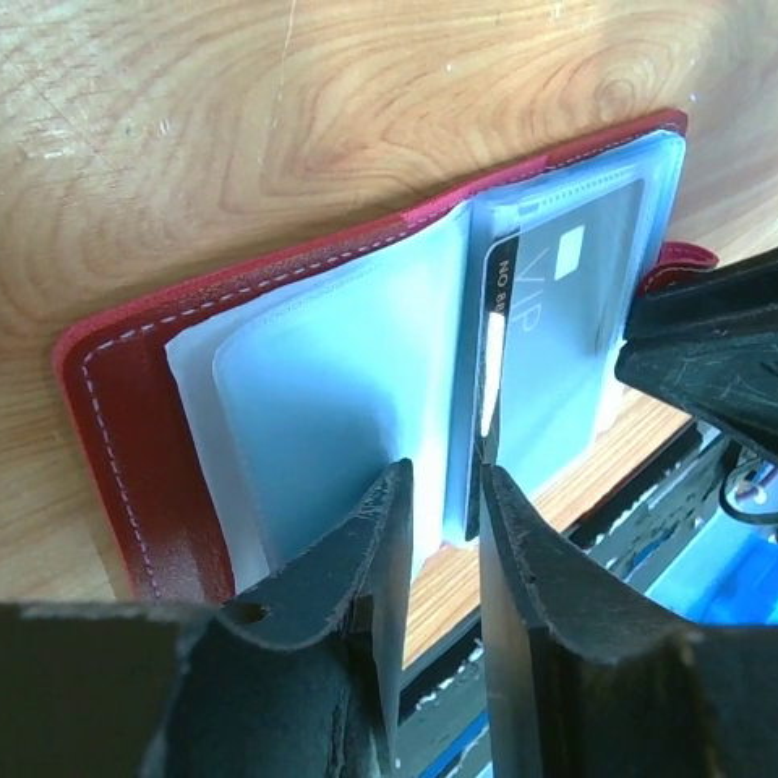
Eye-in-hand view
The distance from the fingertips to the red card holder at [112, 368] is 2.9 inches.
